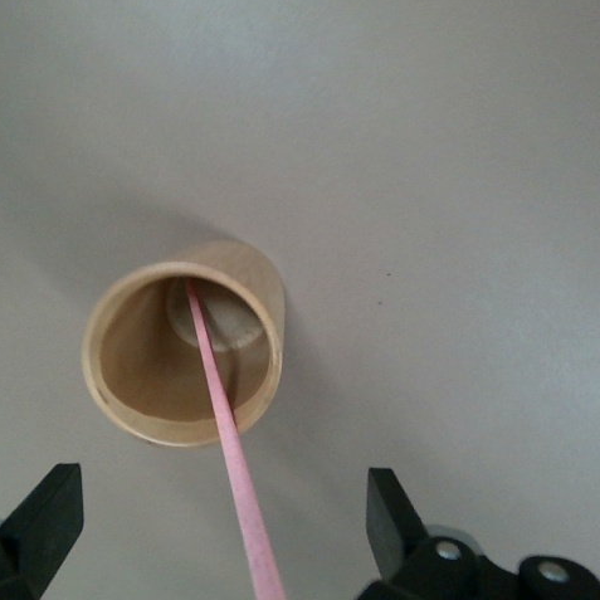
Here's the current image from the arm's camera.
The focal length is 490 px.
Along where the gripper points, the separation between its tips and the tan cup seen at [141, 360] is 3.6in.
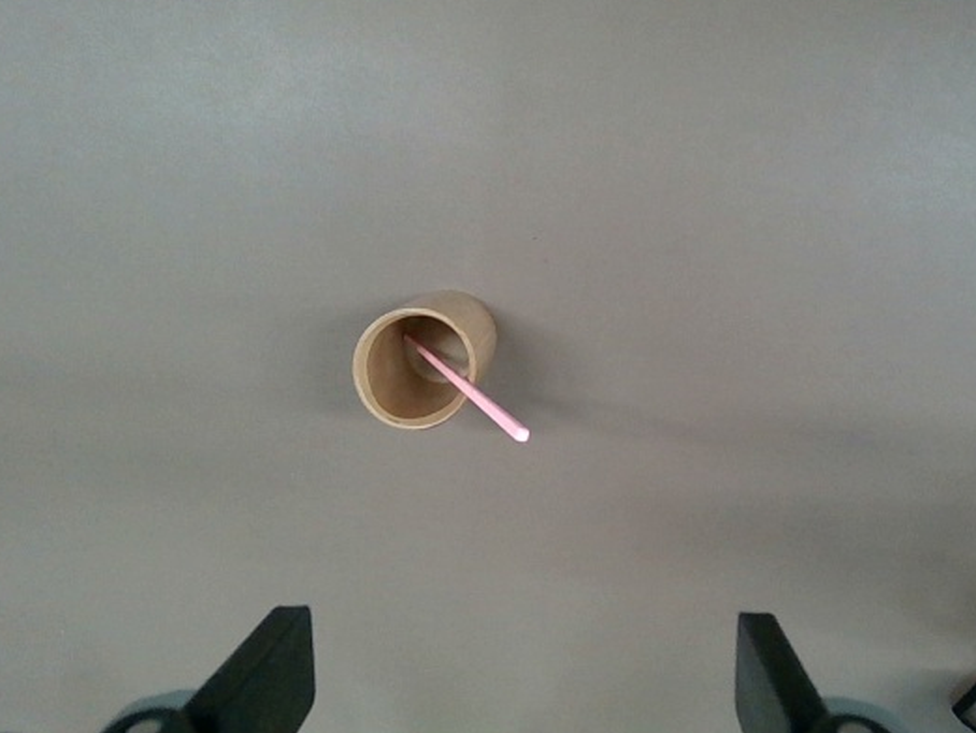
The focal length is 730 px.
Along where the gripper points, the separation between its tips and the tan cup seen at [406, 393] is 14.8in.
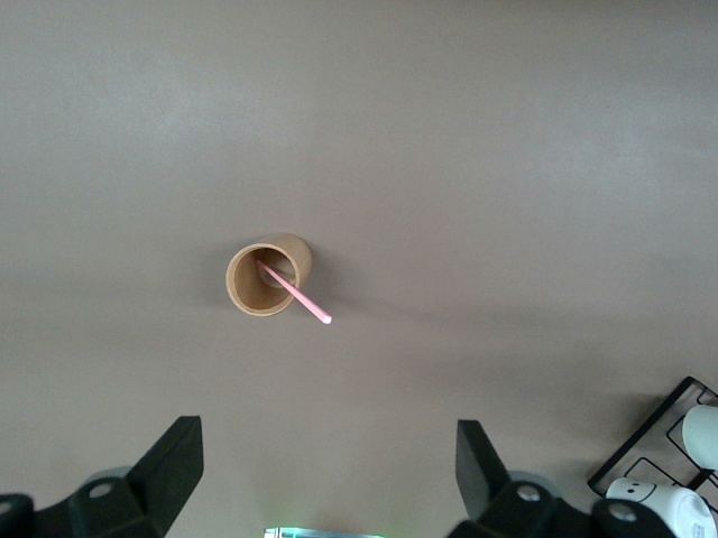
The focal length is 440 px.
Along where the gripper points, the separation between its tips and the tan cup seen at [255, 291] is 14.8in.
